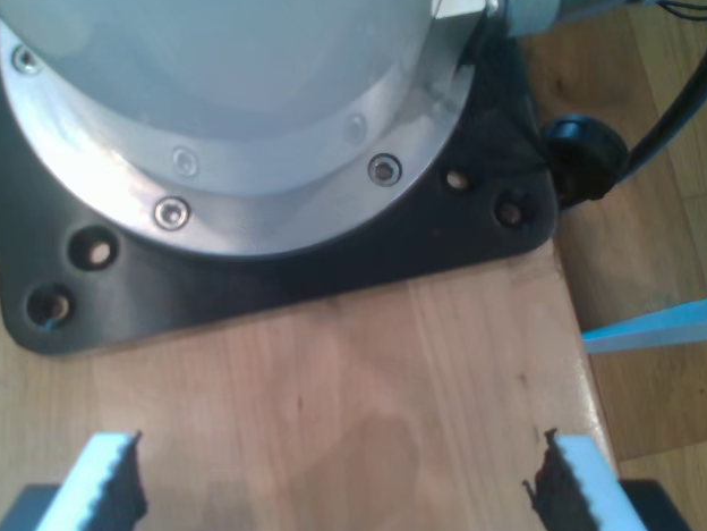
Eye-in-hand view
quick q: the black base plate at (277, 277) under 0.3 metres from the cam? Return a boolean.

True

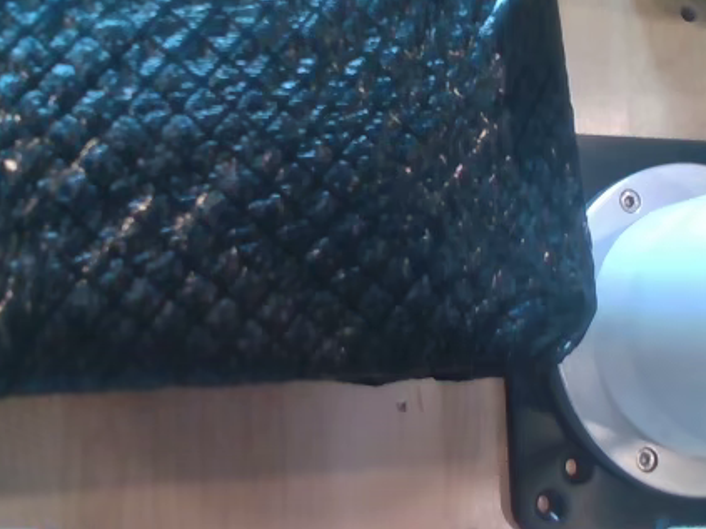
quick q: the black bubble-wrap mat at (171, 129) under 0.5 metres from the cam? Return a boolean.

True

